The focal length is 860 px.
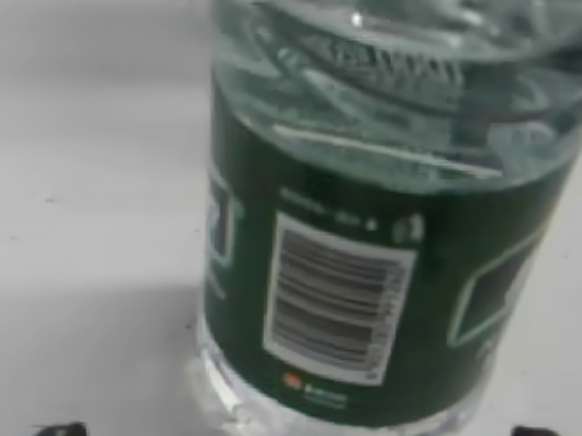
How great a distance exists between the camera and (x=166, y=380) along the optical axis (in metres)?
0.18

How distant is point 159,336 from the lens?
0.19 metres

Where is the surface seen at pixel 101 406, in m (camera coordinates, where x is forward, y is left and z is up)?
(0.173, 0.038, -0.038)

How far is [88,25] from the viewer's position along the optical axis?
290mm

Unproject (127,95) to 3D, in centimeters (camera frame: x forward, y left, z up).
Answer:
(26.0, 4.9, 3.6)

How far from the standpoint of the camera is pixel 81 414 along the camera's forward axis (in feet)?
0.56

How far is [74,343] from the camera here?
18.5 cm

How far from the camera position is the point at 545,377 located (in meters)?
0.19

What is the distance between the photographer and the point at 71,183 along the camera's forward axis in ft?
0.74

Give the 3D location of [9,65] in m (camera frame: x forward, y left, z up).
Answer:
(0.268, 0.086, 0.047)

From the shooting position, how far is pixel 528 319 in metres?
0.21

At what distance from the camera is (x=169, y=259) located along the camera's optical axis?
206mm
